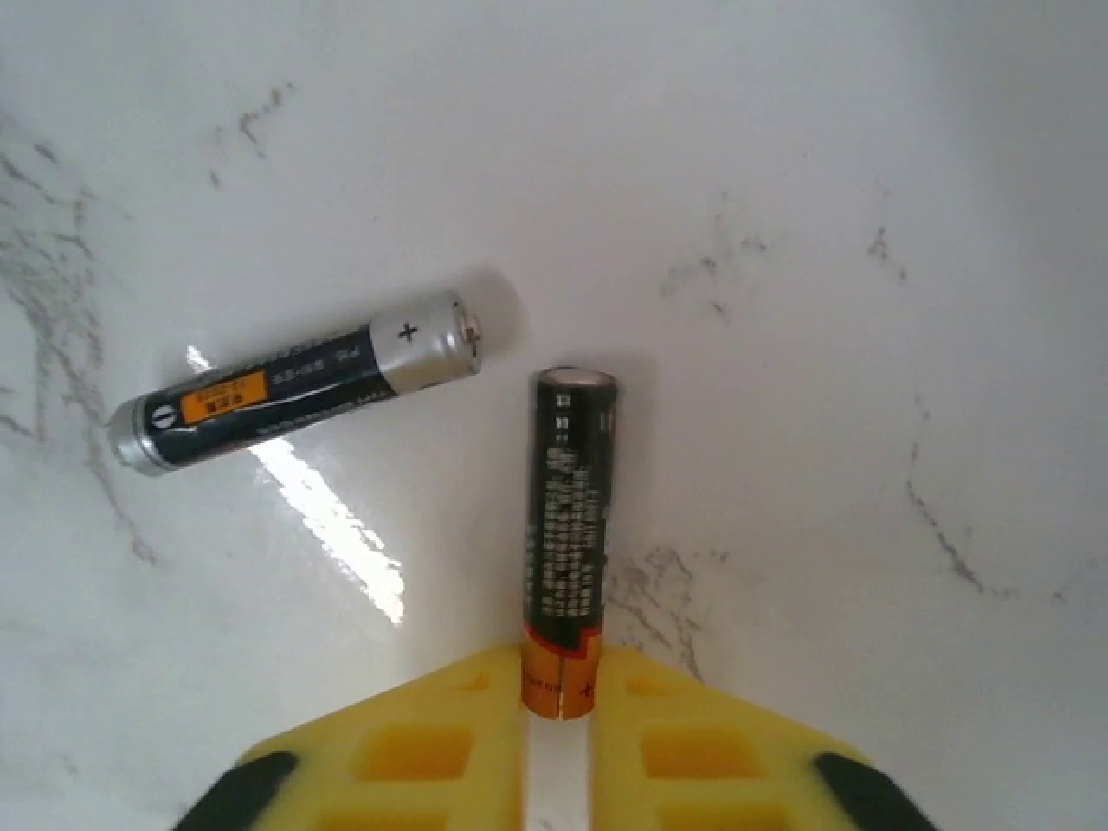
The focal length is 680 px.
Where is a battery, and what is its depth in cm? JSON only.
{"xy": [421, 345], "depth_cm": 7.5}
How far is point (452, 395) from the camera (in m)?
0.084
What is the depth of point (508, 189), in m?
0.077
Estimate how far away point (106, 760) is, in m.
0.101
